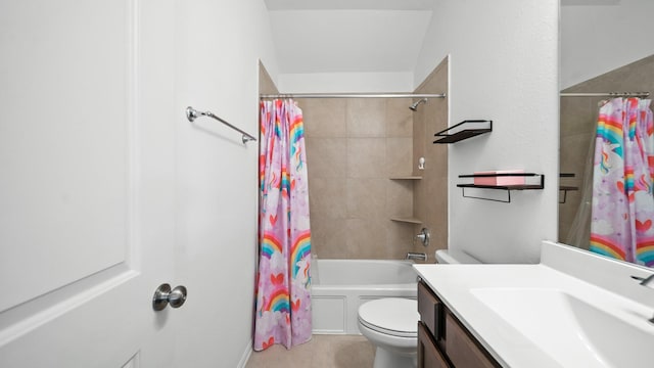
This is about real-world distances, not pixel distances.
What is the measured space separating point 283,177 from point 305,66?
4.32 feet

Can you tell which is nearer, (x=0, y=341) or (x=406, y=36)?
(x=0, y=341)

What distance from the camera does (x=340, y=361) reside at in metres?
1.68

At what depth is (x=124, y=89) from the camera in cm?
50

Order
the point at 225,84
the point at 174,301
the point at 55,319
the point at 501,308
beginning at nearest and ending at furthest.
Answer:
the point at 55,319, the point at 174,301, the point at 501,308, the point at 225,84

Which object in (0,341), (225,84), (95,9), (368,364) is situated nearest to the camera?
(0,341)

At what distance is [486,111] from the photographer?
4.41 feet

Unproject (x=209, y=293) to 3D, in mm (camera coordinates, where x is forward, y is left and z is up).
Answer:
(1154, 516, -485)

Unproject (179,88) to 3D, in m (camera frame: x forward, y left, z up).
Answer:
(0.92, 0.52, 0.34)

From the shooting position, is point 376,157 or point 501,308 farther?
point 376,157

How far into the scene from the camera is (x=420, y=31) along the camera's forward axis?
225cm

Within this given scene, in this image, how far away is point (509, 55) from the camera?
1184mm

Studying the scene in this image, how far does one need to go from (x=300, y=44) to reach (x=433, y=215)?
1.87 m

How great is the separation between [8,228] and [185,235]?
2.19 feet

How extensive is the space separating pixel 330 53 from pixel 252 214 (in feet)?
5.48

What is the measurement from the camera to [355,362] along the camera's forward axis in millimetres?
1683

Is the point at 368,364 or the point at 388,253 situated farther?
the point at 388,253

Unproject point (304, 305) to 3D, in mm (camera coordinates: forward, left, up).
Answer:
(1856, 163, -859)

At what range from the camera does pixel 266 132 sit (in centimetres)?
186

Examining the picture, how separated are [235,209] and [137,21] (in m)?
1.03

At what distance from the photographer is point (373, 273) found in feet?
8.43

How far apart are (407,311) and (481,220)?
2.17 ft

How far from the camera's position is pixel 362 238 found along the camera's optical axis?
103 inches
